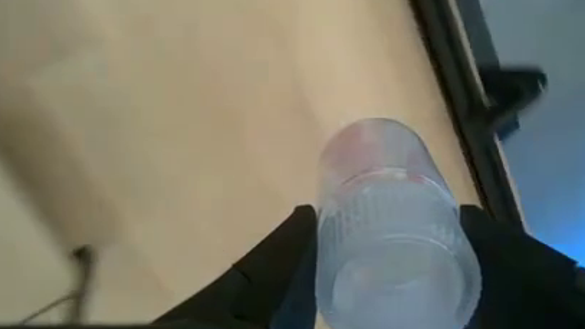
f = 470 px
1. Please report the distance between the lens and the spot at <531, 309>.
Seen from the camera, the spot at <531, 309> lies at a depth of 2.7 inches.
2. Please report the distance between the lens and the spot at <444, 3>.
Seen from the camera, the spot at <444, 3> lies at a depth of 12.6 inches.
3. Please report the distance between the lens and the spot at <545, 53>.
Seen from the camera, the spot at <545, 53> lies at a depth of 50.6 inches.
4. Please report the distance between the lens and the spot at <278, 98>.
Seen from the camera, the spot at <278, 98> lies at a depth of 12.4 inches.
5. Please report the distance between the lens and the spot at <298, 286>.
Seen from the camera, the spot at <298, 286> lies at a depth of 3.2 inches.
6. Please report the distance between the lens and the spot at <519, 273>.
Seen from the camera, the spot at <519, 273> lies at a depth of 2.9 inches.
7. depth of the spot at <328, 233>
The range from the camera to the spot at <328, 233> is 3.6 inches.
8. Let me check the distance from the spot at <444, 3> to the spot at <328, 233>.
A straight line from the spot at <444, 3> to the spot at <328, 233> would be 11.1 inches long.
